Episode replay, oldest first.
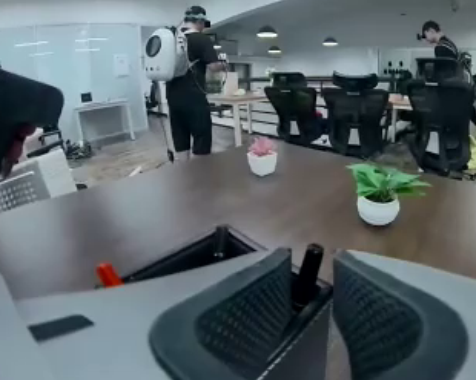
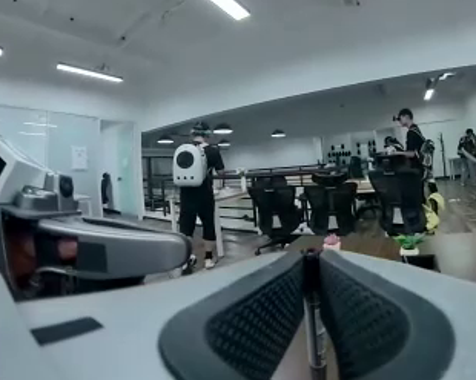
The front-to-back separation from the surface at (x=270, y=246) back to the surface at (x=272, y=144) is 2.2 m.
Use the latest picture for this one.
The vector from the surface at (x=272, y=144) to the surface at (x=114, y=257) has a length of 5.2 m.
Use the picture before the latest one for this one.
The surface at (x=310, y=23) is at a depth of 3.9 m.
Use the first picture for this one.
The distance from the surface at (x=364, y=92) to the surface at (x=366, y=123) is 0.3 m.
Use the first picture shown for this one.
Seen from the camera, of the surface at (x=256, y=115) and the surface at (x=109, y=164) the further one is the surface at (x=256, y=115).
